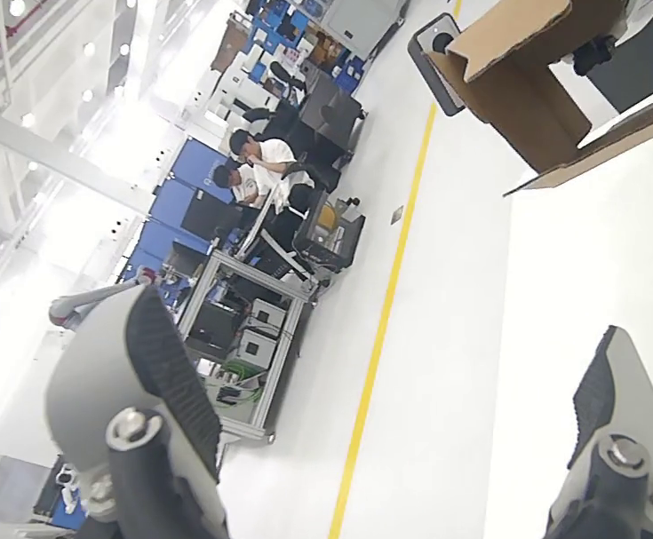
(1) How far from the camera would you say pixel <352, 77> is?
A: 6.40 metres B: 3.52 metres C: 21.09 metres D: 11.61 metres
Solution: A
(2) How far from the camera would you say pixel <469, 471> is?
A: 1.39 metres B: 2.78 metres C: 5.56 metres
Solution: A
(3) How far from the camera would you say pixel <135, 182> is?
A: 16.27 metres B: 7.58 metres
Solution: B
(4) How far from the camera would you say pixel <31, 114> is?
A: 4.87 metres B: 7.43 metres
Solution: B
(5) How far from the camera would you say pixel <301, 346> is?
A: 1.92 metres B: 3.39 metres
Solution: B
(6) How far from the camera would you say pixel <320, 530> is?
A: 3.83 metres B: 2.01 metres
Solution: B
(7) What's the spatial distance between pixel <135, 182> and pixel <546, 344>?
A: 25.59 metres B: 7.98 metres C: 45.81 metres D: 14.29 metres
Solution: B
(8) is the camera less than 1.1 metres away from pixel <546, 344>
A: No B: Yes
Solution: B
